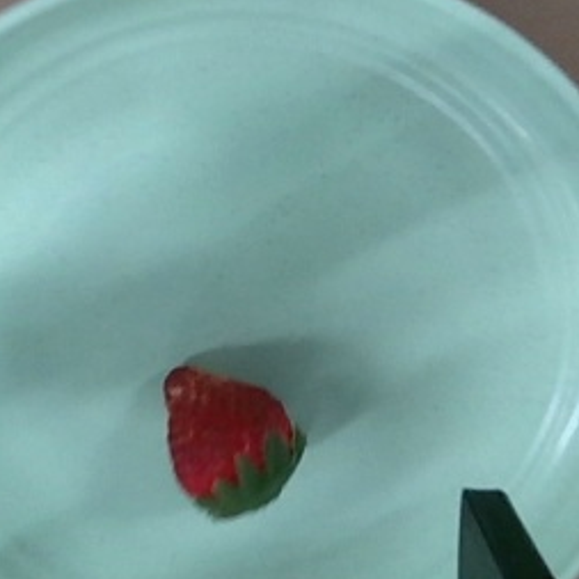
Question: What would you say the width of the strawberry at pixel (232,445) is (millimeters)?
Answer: Somewhere near 32mm.

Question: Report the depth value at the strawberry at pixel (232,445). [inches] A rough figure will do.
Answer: Estimated at 8in.

